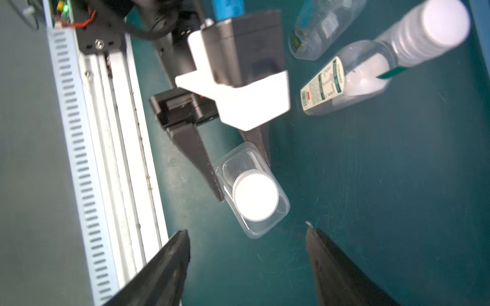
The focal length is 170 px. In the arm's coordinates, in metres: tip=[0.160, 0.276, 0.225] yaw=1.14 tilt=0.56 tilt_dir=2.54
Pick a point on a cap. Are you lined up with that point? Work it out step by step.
Cap: at (255, 197)
Spot straight below the gripper: (240, 215)
Gap right in the picture ≈ 0.012 m
Gap up in the picture ≈ 0.013 m
Picture right, in the arm's axes = (cos(yaw), sin(yaw)) = (cos(1.14), sin(1.14)) = (0.418, 0.909)
Picture up, in the arm's axes = (-sin(yaw), cos(yaw)) = (-0.909, 0.418)
Move = gap right × picture right + gap up × picture up = 0.012 × (0.418, 0.909) + 0.013 × (-0.909, 0.418) = (-0.007, 0.016) m
New position = tip + move = (0.160, 0.276) + (-0.007, 0.016) = (0.153, 0.292) m
Distance to move = √((-0.007)² + 0.016²) = 0.017 m
Lined up (within 0.02 m)? 0.017 < 0.02, so yes
